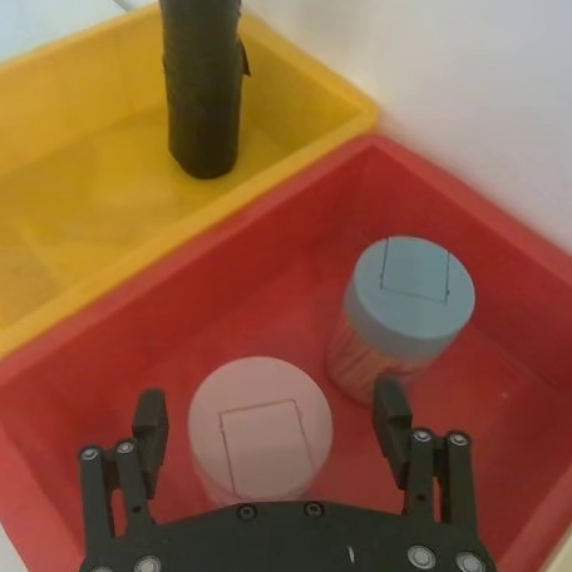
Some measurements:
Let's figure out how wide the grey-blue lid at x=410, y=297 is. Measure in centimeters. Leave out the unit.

4.6

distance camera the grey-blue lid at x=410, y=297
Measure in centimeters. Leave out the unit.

19.2

